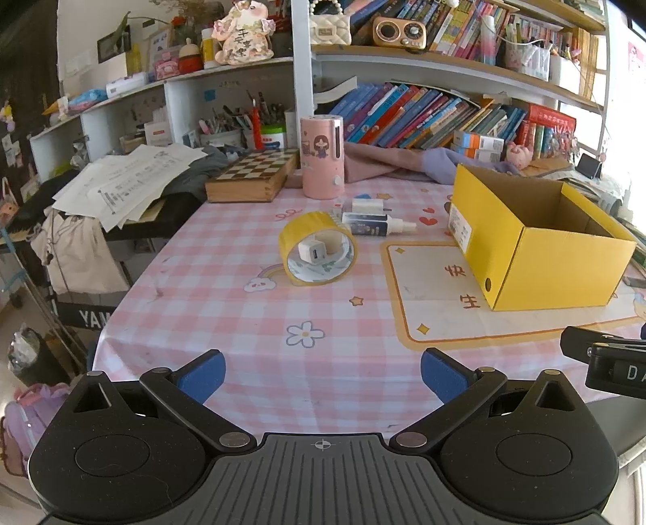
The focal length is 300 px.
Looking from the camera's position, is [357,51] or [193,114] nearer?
[357,51]

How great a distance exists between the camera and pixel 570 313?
0.318 meters

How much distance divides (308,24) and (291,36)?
13.2 cm

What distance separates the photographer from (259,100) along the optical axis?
0.890m

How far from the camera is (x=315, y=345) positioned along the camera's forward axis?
0.309 m

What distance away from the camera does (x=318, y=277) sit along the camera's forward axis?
395mm

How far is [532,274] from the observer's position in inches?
11.51

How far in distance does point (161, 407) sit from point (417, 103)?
0.894m

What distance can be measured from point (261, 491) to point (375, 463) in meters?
0.023

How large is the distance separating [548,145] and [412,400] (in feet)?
2.963

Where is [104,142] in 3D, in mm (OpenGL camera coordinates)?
(-868, 537, -863)

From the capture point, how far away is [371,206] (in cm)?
48.5

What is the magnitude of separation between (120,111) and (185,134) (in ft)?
1.474

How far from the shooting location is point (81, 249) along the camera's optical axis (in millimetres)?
556

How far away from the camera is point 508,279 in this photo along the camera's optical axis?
0.990 feet

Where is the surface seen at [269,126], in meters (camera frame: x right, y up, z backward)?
(-0.165, 0.452, -0.807)

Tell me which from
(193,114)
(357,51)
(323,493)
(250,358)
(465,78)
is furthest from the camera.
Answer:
(193,114)

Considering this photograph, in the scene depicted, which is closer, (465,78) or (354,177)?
(354,177)

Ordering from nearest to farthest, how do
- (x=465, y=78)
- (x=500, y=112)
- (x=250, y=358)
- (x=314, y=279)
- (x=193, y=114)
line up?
(x=250, y=358), (x=314, y=279), (x=500, y=112), (x=465, y=78), (x=193, y=114)

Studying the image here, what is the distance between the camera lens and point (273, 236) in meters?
0.491

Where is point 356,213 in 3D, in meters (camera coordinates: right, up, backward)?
(0.051, 0.105, -0.475)

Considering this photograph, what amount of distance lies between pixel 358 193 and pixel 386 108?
0.327 meters

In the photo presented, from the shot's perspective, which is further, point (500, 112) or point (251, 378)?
point (500, 112)
